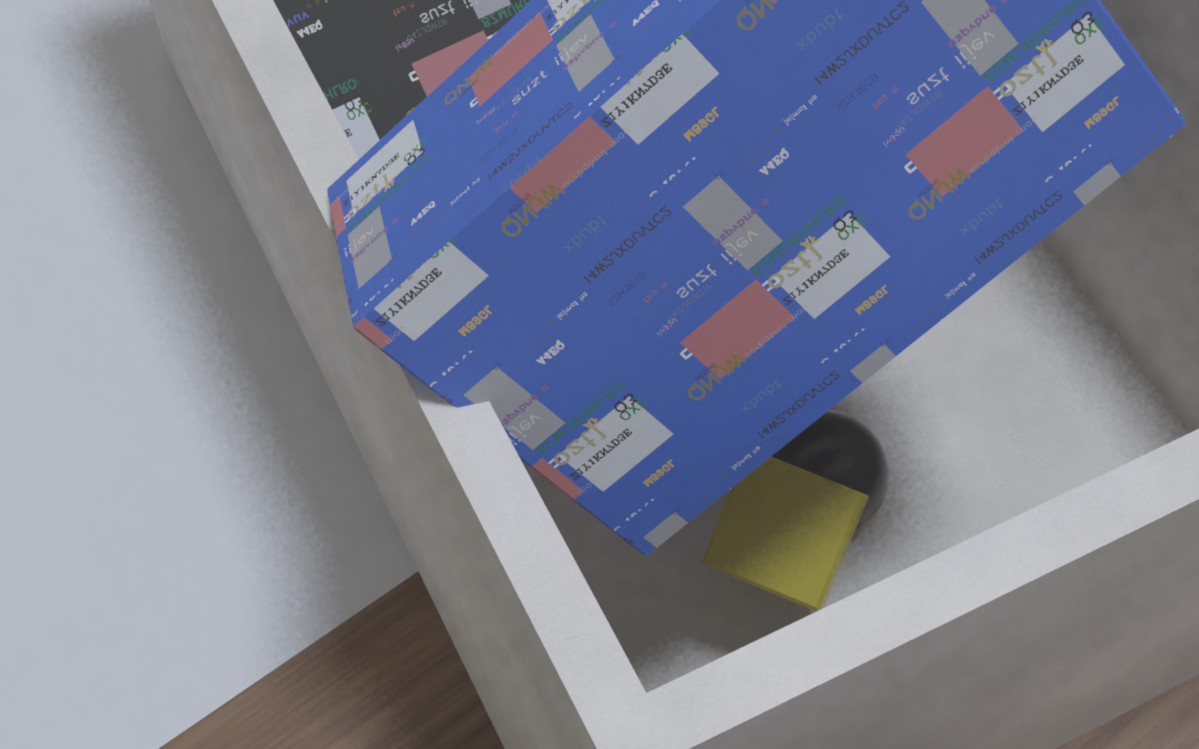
how much farther is the cube at (786, 532) compared to the surface at (472, 147)
[a] 2 centimetres [b] 11 centimetres [c] 5 centimetres
b
How far from the camera would you say the box at (720, 216) is?
[a] 68 centimetres [b] 37 centimetres [c] 20 centimetres
b
I want the one farther from the camera, the surface at (891, 481) or the surface at (601, 711).
[a] the surface at (891, 481) [b] the surface at (601, 711)
a
What's the depth of the surface at (496, 482) in this frame?
[a] 37 centimetres [b] 17 centimetres
a
